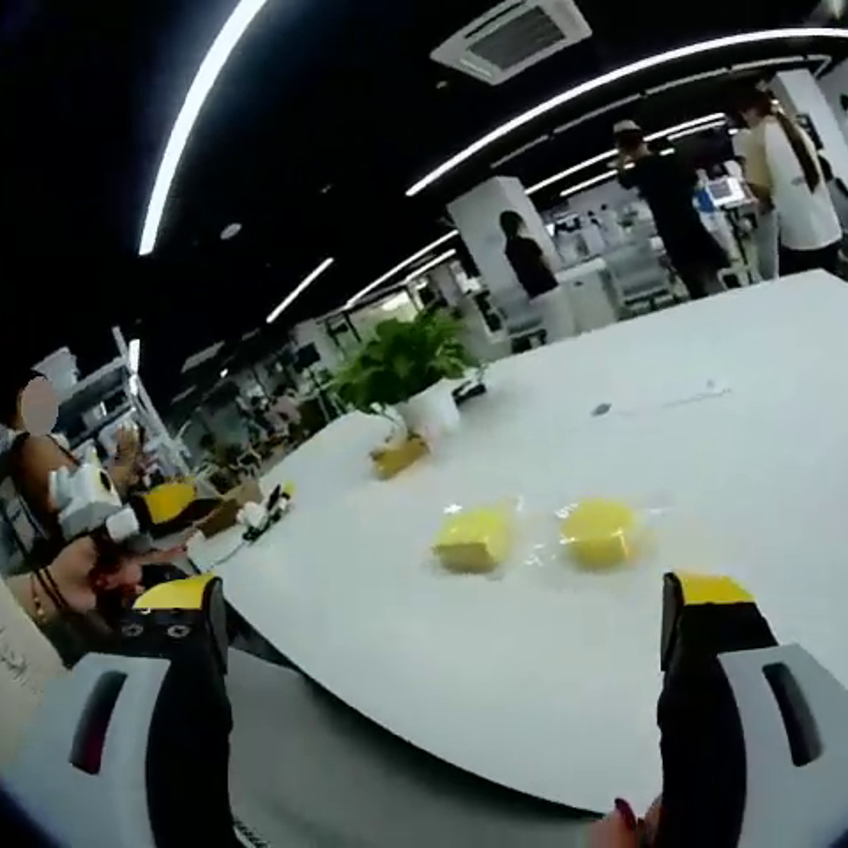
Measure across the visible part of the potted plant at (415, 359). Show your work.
True span ≈ 29.7 cm
Edges: (390, 416), (437, 311)
Span in pixels = √((437 − 390)² + (416 − 311)²) = 115 px
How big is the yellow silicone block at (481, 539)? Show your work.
True span ≈ 9.6 cm
Edges: (437, 539), (511, 539)
Span in pixels = 511 − 437 = 74 px
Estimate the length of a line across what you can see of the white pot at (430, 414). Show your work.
True span ≈ 13.7 cm
Edges: (407, 428), (453, 402)
Span in pixels = √((453 − 407)² + (428 − 402)²) = 53 px
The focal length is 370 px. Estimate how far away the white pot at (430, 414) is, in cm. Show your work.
Depth = focal length × true span ÷ span in pixels = 370 × 13.7 ÷ 53 = 95.6 cm
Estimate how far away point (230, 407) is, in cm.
549.0
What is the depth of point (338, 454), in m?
1.344
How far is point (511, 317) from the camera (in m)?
3.739
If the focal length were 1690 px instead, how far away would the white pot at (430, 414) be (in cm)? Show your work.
Depth = focal length × true span ÷ span in pixels = 1690 × 13.7 ÷ 53 = 436.8 cm
